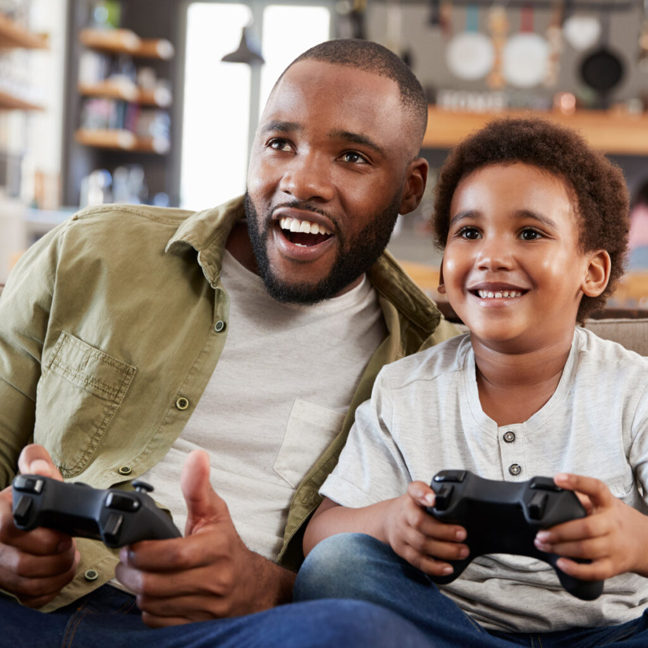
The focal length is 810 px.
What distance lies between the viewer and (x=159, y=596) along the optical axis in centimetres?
88

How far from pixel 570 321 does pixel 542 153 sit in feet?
0.81

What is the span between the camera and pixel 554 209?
45.3 inches

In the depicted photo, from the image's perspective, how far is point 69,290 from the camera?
1262 millimetres

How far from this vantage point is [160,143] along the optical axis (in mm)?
6465

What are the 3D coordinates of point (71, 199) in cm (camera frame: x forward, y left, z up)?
(619, 192, 95)

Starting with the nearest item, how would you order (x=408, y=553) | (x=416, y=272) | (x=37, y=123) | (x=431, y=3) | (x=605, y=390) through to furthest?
1. (x=408, y=553)
2. (x=605, y=390)
3. (x=416, y=272)
4. (x=431, y=3)
5. (x=37, y=123)

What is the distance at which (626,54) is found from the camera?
20.3ft

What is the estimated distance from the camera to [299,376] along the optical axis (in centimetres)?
133

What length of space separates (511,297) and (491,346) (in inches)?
3.3

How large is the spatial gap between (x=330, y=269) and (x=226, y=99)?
5697 mm

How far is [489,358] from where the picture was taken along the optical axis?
3.90 ft

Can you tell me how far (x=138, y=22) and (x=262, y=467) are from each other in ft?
20.3

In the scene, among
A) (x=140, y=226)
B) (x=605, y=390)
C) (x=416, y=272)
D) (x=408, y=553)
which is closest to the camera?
(x=408, y=553)

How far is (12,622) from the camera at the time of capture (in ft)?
3.03

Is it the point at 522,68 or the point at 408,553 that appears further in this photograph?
the point at 522,68

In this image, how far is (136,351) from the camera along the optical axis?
4.10ft

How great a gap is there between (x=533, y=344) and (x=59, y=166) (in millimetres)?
5539

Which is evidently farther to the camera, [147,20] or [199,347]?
[147,20]

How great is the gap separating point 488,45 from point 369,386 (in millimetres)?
5268

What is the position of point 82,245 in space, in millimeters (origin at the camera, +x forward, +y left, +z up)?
(1304, 388, 127)

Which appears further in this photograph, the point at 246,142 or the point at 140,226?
the point at 246,142

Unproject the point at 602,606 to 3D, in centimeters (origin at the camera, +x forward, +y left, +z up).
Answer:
(102, -35, -36)
